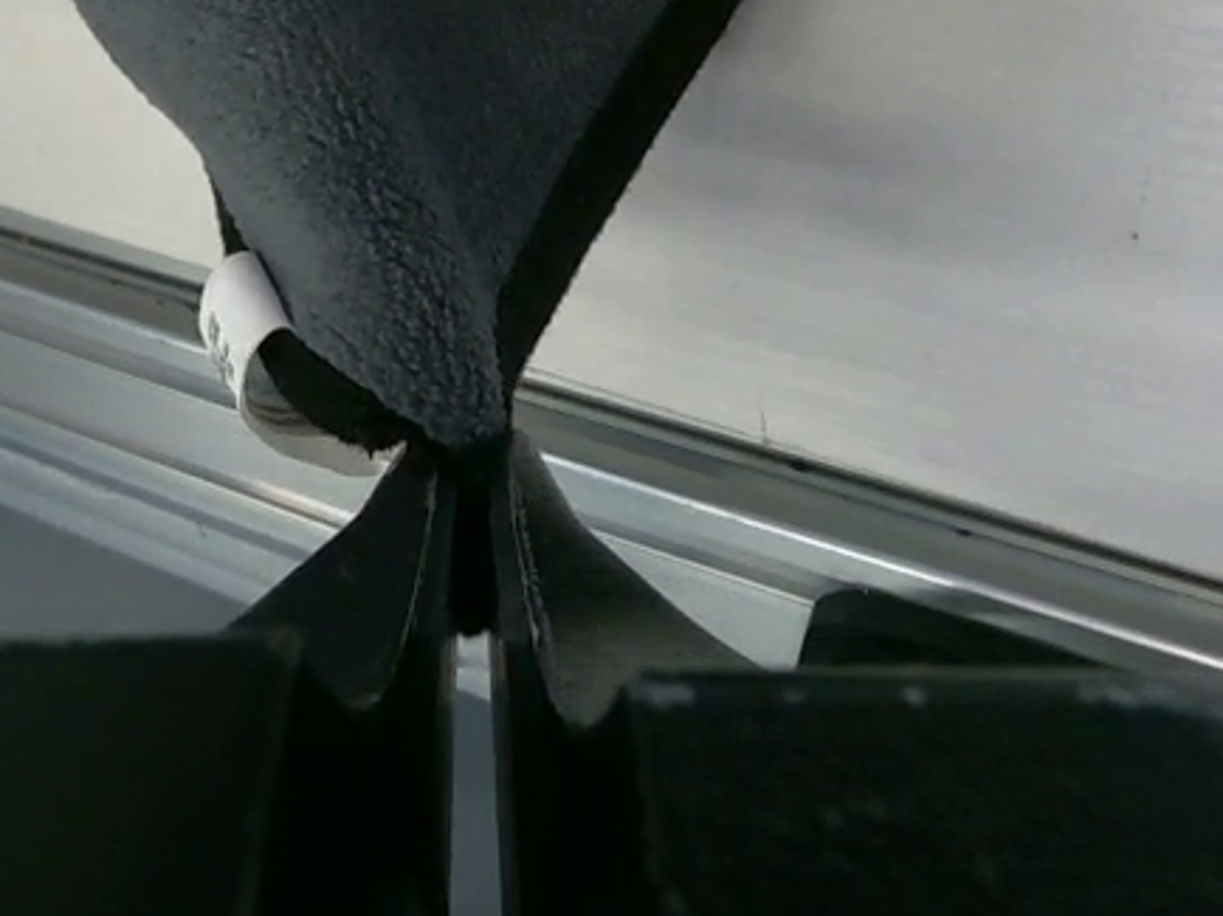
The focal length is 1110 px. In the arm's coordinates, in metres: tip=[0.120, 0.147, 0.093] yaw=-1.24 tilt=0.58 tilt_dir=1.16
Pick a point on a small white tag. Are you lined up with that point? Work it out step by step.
Small white tag: at (240, 302)
Going straight down, the gripper lands at: (670, 216)
Offset right in the image ≈ -0.031 m
Offset up in the image ≈ 0.017 m (measured in the arm's xy plane; from this camera angle, the point appears below the landing spot)
Image right, in the arm's axes = (cos(yaw), sin(yaw)) = (cos(-1.24), sin(-1.24)) = (0.325, -0.946)
Image up, in the arm's axes = (-sin(yaw), cos(yaw)) = (0.946, 0.325)
Move = offset right * image right + offset up * image up = -0.031 * (0.325, -0.946) + 0.017 * (0.946, 0.325) = (0.006, 0.035) m
New position = tip + move = (0.120, 0.147) + (0.006, 0.035) = (0.126, 0.182) m
Distance to move = sqrt(0.006^2 + 0.035^2) = 0.036 m
Lined up (within 0.02 m)? 0.036 >= 0.02, so no
